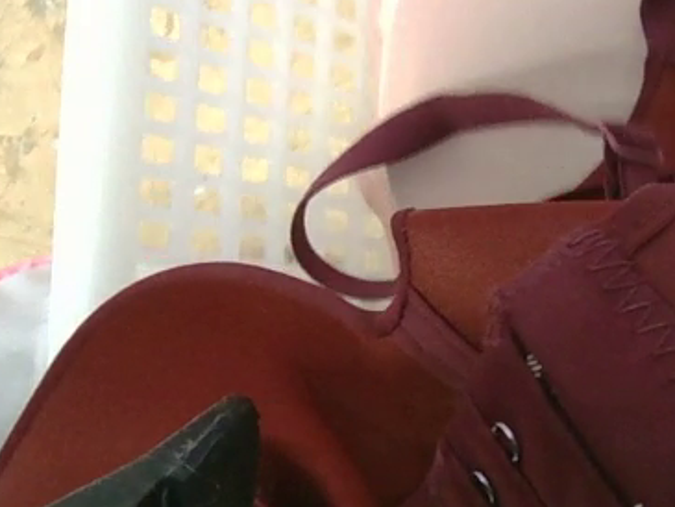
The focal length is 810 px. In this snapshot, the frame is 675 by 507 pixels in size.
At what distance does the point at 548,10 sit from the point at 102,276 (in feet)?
0.396

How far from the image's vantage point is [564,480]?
89 mm

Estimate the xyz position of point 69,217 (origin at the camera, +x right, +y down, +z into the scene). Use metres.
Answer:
(-0.062, -0.008, 0.196)

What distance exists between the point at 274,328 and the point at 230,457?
0.075 feet

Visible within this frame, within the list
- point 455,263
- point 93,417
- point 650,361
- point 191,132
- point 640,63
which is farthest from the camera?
point 191,132

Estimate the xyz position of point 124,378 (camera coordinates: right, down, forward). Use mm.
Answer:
(-38, 23, 147)

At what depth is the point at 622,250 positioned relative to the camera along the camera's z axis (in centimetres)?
9.5

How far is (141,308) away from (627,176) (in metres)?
0.107

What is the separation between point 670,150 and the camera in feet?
0.570

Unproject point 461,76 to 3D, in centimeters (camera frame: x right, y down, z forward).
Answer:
(3.1, -4.3, 19.8)

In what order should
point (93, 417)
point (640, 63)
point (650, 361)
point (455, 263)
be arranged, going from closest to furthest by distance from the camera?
point (650, 361), point (455, 263), point (93, 417), point (640, 63)

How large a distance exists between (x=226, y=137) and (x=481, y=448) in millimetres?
138

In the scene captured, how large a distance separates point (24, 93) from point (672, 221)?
0.364 meters

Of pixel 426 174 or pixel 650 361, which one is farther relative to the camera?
pixel 426 174

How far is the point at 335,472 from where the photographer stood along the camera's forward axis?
5.02 inches

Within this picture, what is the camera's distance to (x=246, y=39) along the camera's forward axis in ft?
0.722

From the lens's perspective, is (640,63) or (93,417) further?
(640,63)

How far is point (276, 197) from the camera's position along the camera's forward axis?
224mm

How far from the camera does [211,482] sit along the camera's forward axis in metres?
0.116

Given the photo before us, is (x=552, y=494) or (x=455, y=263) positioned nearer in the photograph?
(x=552, y=494)

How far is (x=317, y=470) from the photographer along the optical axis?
0.423ft

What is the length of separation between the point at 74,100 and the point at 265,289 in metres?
0.088

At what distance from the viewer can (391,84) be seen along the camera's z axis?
206 millimetres
